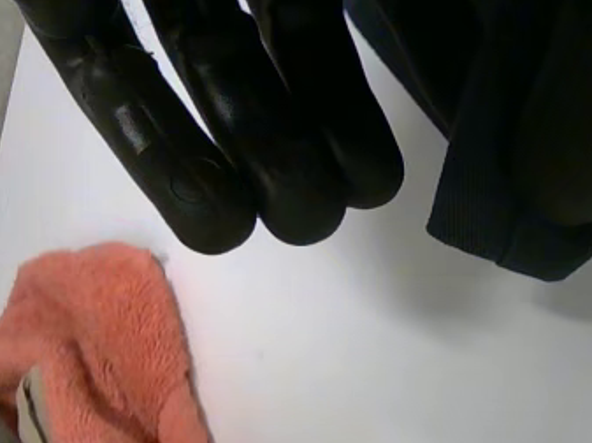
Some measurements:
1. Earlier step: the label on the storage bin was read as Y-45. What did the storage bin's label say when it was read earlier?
Y-45
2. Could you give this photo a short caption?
Robot hand above a white surface
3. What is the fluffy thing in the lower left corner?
A coral-orange towel
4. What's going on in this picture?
Black robotic fingers hang over a plain white surface, with a fuzzy coral cloth at the lower left and dark ribbed fabric at the right.
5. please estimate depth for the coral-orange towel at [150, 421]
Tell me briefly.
Around 26.0cm.
